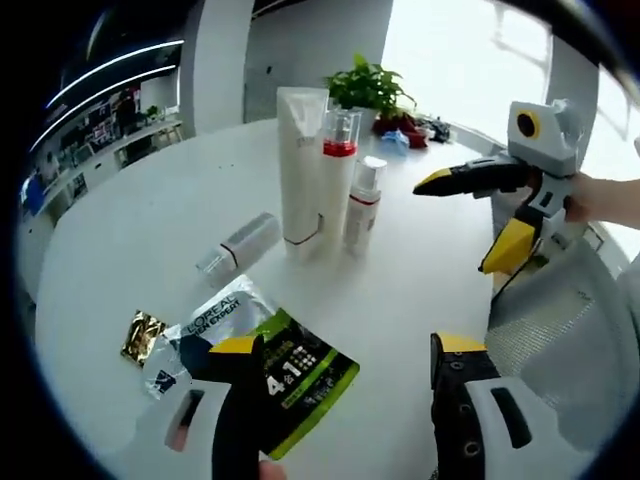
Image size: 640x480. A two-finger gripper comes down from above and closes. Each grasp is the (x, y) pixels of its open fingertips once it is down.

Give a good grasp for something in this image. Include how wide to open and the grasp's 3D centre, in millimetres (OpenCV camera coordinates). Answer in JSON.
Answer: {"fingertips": [[209, 249], [240, 281]], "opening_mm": 75, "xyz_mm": [-140, 22, 223]}

